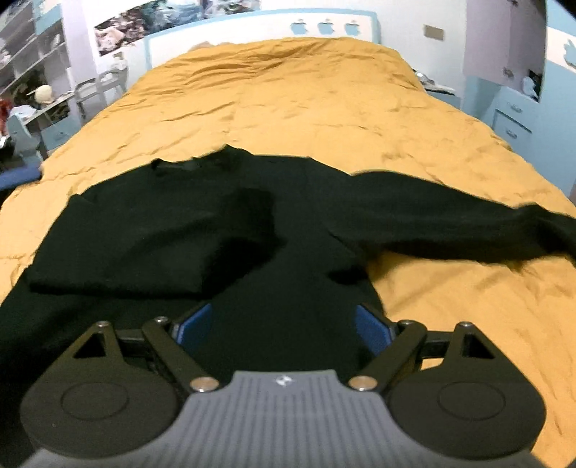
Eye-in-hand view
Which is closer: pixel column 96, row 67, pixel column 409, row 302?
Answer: Pixel column 409, row 302 is closest.
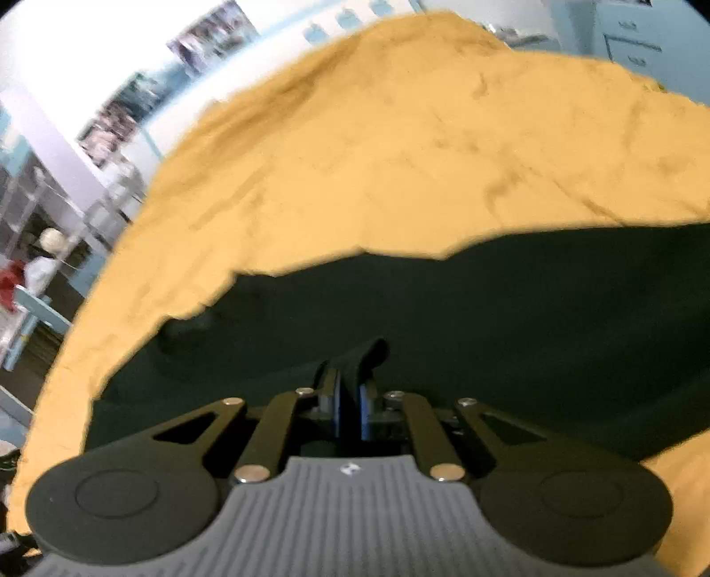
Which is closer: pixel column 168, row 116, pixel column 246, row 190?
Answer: Pixel column 246, row 190 is closest.
